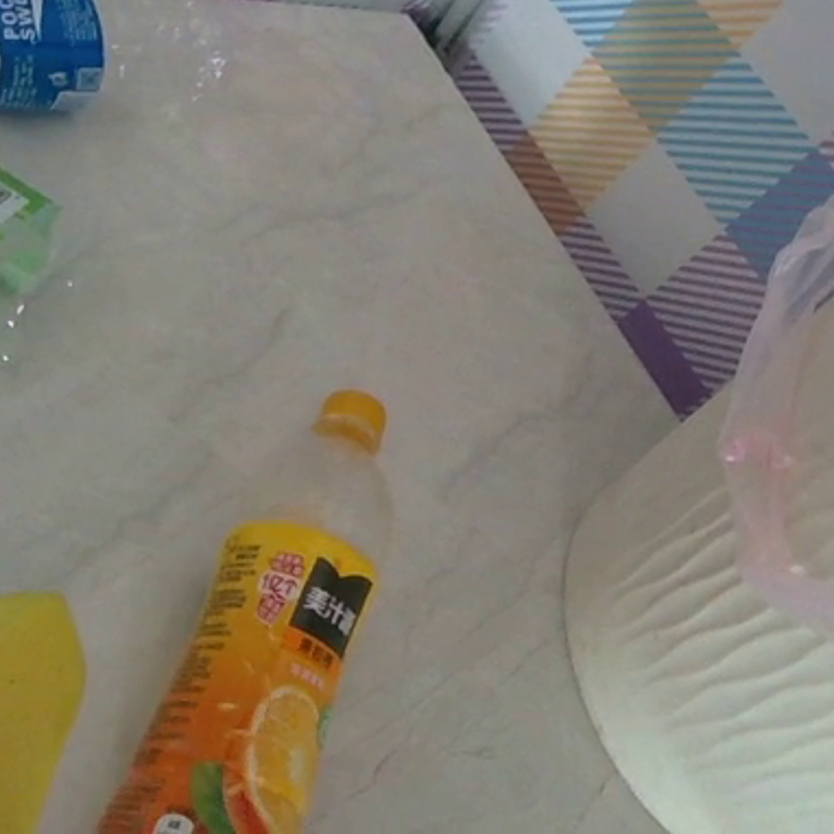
If the label at (49, 38) got shoved away from the bottle at (230, 752), would it move to the right from the camera's view?
Answer: no
If a radar at the camera scanned the scene, which of the bottle at (230, 752) or the label at (49, 38) would give the shorter echo delay?
Answer: the bottle
In standard pixel coordinates, does the label at (49, 38) have a smaller x-coordinate than the bottle at (230, 752)?
Answer: yes
